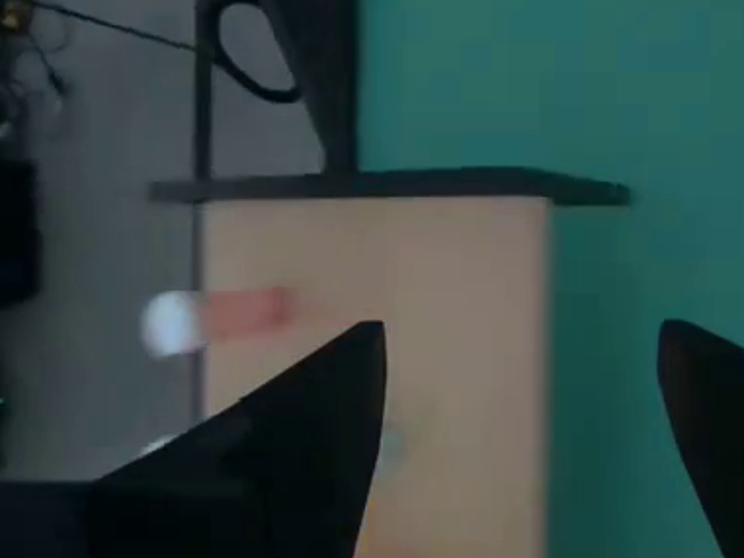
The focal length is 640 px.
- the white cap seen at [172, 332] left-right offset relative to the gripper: 13.4cm to the left
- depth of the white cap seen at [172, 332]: 26.4cm
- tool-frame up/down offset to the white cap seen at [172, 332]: 7.0cm down
